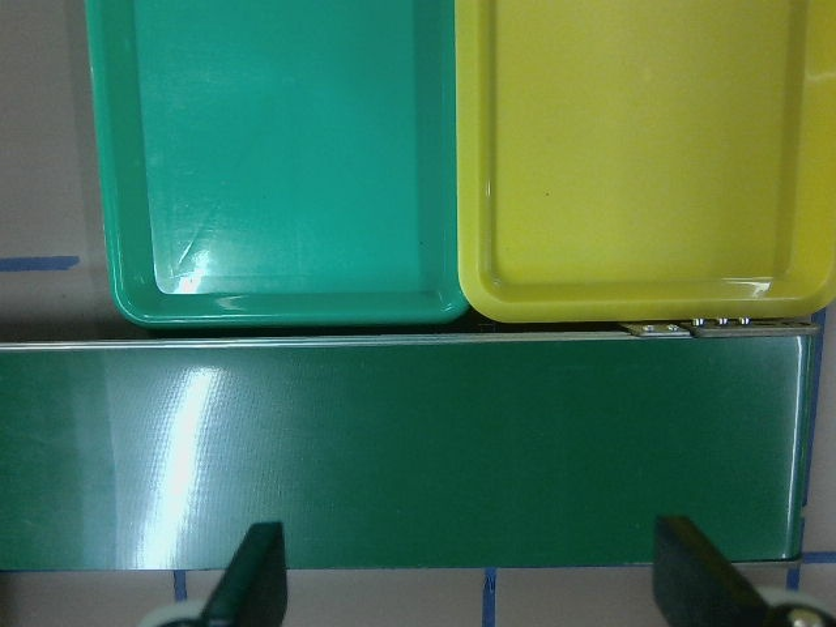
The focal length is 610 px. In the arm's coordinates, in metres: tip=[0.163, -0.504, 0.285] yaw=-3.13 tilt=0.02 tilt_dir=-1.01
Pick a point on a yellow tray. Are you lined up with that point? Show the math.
Yellow tray: pixel (648, 140)
Spot straight below the gripper: (445, 374)
Gap right in the picture ~ 0.145 m
Gap up in the picture ~ 0.150 m
Picture right, in the arm's axes = (cos(yaw), sin(yaw)) = (cos(-3.13), sin(-3.13)) = (-1.000, -0.012)
Picture up, in the arm's axes = (-sin(yaw), cos(yaw)) = (0.012, -1.000)
Move = gap right * picture right + gap up * picture up = 0.145 * (-1.000, -0.012) + 0.150 * (0.012, -1.000) = (-0.143, -0.152) m
New position = tip + move = (0.163, -0.504) + (-0.143, -0.152) = (0.020, -0.656) m
Length of the move = sqrt((-0.143)**2 + (-0.152)**2) = 0.209 m
Lined up (within 0.02 m)? 0.209 >= 0.02, so no
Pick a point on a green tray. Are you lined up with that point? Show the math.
Green tray: pixel (277, 133)
Spot straight below the gripper: (445, 374)
Gap right in the picture ~ -0.112 m
Gap up in the picture ~ 0.161 m
Picture right, in the arm's axes = (cos(yaw), sin(yaw)) = (cos(-3.13), sin(-3.13)) = (-1.000, -0.012)
Picture up, in the arm's axes = (-sin(yaw), cos(yaw)) = (0.012, -1.000)
Move = gap right * picture right + gap up * picture up = -0.112 * (-1.000, -0.012) + 0.161 * (0.012, -1.000) = (0.114, -0.160) m
New position = tip + move = (0.163, -0.504) + (0.114, -0.160) = (0.277, -0.664) m
Length of the move = sqrt(0.114**2 + (-0.160)**2) = 0.196 m
Lined up (within 0.02 m)? 0.196 >= 0.02, so no
